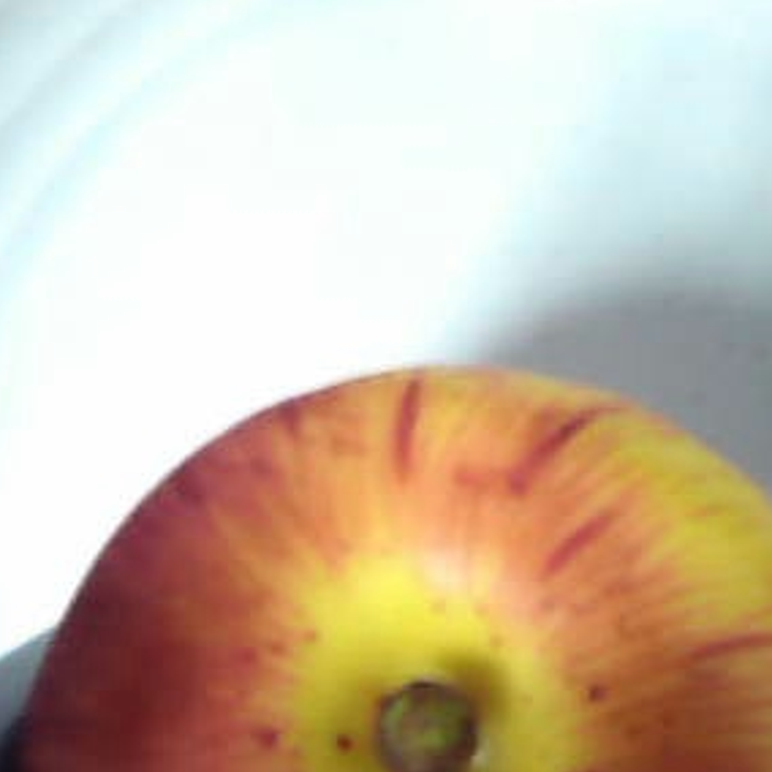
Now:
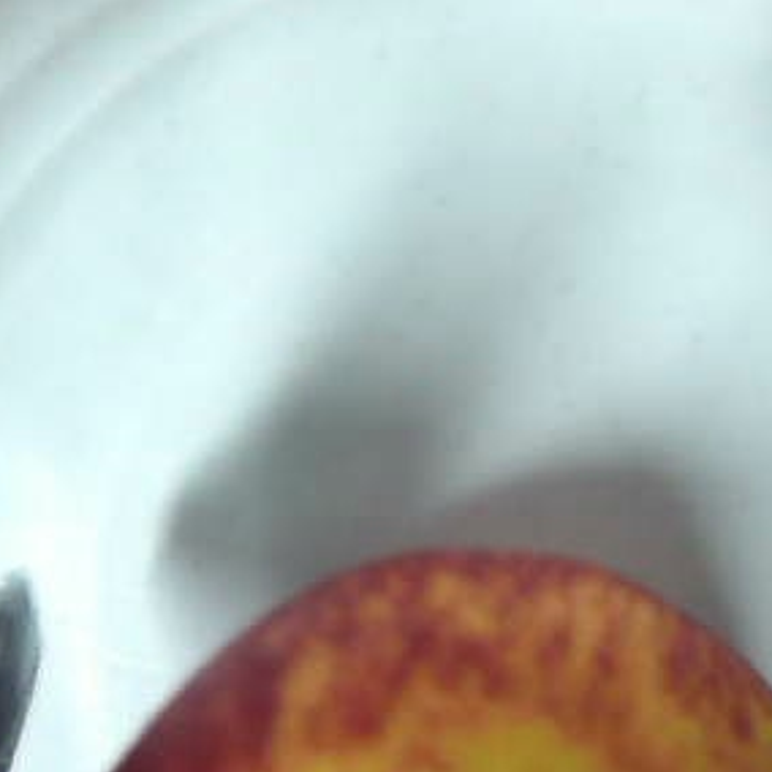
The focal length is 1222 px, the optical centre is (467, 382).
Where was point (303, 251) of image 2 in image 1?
[317, 219]
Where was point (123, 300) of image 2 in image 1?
[152, 262]
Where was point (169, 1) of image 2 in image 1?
out of view
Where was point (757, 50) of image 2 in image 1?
[731, 39]
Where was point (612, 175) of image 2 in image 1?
[601, 152]
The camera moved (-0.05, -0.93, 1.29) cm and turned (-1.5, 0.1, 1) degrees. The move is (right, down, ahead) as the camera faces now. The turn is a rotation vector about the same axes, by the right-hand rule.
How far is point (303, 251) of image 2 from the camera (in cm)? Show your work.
In image 1: (317, 219)
Lens distortion: small
Corrected for the turn = (317, 219) rotated by (1.5, -0.1, -1) degrees = (311, 189)
Parallax in y = 189 − 251 = -62 px
Pixels from centre = 189 − 382 = -193 px
Depth = (focal length × move down − pixels from centre × move ahead) / parallax = (1222 × (-0.93) − (-193) × 1.29) / (-62) = (-1136.46 − (-248.97)) / (-62) = -887.49 / (-62) = 14.3 cm
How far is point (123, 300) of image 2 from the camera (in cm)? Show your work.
In image 1: (152, 262)
Lens distortion: small
Corrected for the turn = (152, 262) rotated by (1.5, -0.1, -1) degrees = (146, 235)
Parallax in y = 235 − 300 = -65 px
Pixels from centre = 235 − 382 = -147 px
Depth = (focal length × move down − pixels from centre × move ahead) / parallax = (1222 × (-0.93) − (-147) × 1.29) / (-65) = (-1136.46 − (-189.63)) / (-65) = -946.83 / (-65) = 14.6 cm
